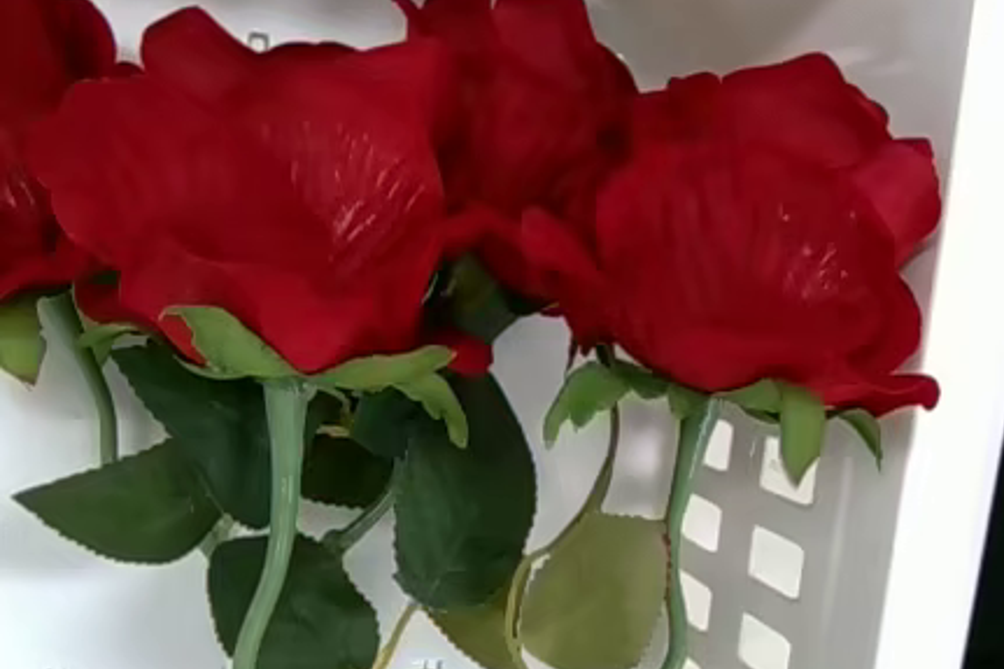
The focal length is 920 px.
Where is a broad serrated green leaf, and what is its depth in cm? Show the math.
Position in the image: (157, 504)
Edge pixels: (103, 466), (136, 563)
Size in pixels = sqrt((136 - 103)**2 + (563 - 466)**2) = 102 px
Physical size ~ 2.1 cm
Distance = focal length * physical size / size in pixels = 920 * 2.1 / 102 = 18.9 cm
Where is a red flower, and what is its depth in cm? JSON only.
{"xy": [790, 220], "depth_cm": 15.9}
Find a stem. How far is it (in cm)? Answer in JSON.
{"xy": [105, 416], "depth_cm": 23.9}
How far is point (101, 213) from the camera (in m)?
0.150
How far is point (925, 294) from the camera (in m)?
0.198
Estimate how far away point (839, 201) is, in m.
0.161
